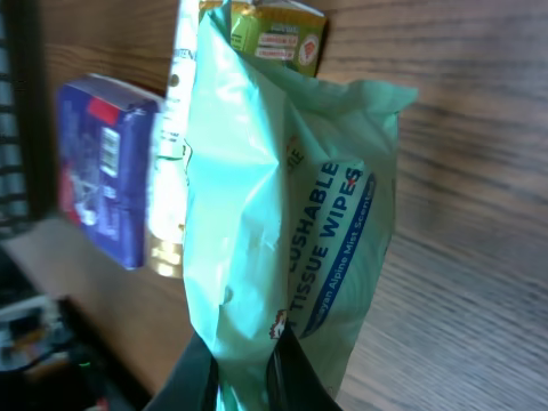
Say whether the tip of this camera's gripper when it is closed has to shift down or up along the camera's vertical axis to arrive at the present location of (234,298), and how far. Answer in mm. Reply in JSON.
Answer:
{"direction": "up", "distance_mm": 17}

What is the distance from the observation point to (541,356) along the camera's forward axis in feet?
0.530

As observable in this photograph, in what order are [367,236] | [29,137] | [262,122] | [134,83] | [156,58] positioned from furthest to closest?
[29,137] > [134,83] > [156,58] > [367,236] > [262,122]

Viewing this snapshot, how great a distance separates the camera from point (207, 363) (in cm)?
6.9

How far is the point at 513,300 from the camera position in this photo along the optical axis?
0.164 meters

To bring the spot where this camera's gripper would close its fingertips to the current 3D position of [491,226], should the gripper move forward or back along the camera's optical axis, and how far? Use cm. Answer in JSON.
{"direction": "forward", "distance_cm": 6.9}

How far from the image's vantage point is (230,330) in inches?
2.75

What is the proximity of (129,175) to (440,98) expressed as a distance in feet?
0.633

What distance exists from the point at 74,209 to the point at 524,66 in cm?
31.4

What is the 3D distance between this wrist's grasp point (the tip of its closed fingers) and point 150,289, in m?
0.302

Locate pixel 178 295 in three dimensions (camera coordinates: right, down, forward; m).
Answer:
(-0.088, 0.082, 0.333)

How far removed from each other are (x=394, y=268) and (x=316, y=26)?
126 millimetres

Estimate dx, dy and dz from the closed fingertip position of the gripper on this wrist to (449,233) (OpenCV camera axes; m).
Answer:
(0.087, -0.022, 0.080)

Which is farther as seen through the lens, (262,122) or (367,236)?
(367,236)

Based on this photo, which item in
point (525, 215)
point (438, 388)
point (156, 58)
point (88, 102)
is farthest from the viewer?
point (156, 58)

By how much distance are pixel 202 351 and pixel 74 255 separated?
49.3 cm

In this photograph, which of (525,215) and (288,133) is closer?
(288,133)

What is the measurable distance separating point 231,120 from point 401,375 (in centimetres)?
18.9

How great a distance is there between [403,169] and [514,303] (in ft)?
0.238

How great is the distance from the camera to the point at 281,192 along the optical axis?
67 mm

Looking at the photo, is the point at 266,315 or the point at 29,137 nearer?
the point at 266,315

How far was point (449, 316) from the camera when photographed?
0.182 m

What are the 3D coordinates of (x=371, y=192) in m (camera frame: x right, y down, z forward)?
(0.024, -0.003, 0.093)

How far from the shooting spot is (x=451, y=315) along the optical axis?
18.1 centimetres

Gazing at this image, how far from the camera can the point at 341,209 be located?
0.090m

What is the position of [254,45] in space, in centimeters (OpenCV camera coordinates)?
(-0.9, -7.0, 16.2)

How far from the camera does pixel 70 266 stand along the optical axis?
1.682 ft
